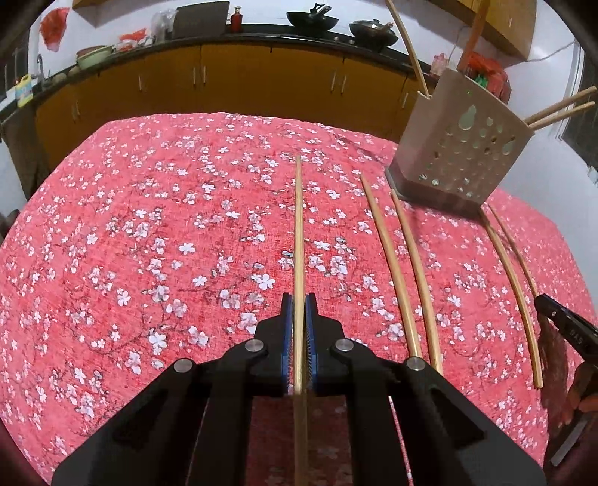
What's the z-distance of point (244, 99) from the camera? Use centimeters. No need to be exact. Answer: 108 cm.
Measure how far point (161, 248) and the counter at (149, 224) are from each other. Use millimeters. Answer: 28 mm.
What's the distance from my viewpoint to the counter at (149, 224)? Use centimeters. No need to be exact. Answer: 15 cm.
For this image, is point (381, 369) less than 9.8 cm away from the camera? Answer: Yes.
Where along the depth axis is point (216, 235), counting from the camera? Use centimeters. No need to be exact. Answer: 15 cm.
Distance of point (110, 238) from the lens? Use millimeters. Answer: 132 mm.
